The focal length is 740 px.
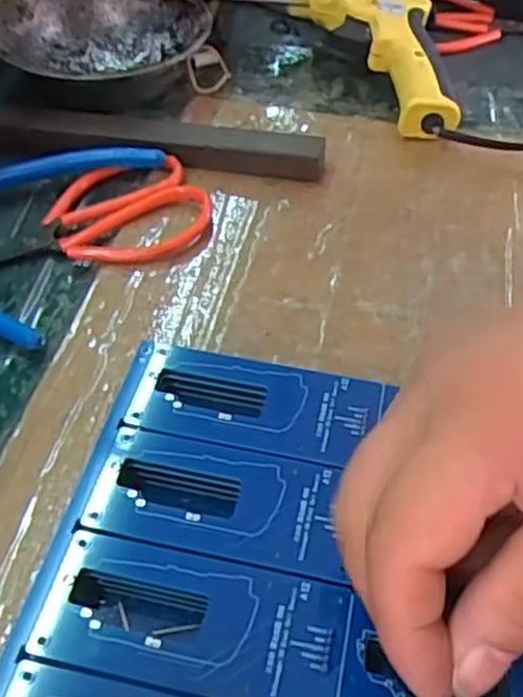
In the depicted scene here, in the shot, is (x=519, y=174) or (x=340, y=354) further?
(x=519, y=174)

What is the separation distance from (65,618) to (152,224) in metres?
0.203

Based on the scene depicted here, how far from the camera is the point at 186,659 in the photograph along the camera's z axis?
0.711ft

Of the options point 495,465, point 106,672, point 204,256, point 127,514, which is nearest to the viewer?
point 495,465

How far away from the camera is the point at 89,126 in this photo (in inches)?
15.61

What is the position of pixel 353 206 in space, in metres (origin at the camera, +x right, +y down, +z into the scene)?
(0.047, -0.073, 0.378)

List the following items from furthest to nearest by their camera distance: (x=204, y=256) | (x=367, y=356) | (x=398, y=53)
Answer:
(x=398, y=53) → (x=204, y=256) → (x=367, y=356)

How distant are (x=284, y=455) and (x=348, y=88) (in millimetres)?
282

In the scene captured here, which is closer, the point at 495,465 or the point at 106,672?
the point at 495,465

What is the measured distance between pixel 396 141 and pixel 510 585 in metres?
0.291

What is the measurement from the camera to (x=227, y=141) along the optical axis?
388 mm

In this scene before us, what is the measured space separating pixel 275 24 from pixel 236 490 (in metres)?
0.368

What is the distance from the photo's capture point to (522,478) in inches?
6.84

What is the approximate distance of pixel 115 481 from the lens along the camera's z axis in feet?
0.831

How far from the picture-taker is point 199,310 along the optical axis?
32.9cm

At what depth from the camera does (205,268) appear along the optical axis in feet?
1.135

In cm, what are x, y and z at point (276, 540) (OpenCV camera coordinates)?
(0.5, 6.2, 24.1)

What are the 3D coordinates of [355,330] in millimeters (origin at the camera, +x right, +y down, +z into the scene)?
(41, -8, 324)

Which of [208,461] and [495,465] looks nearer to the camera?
[495,465]

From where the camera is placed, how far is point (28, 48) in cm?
45.1

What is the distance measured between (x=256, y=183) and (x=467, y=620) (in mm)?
260

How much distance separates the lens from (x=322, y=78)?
1.508 feet

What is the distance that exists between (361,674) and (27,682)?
3.71 inches
